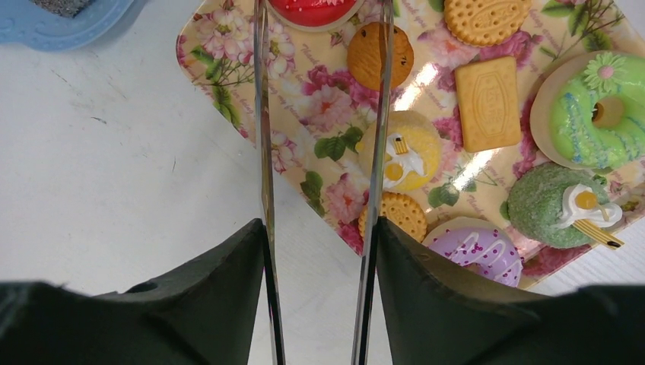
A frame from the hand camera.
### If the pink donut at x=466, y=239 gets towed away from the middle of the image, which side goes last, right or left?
left

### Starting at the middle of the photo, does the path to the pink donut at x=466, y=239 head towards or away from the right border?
towards

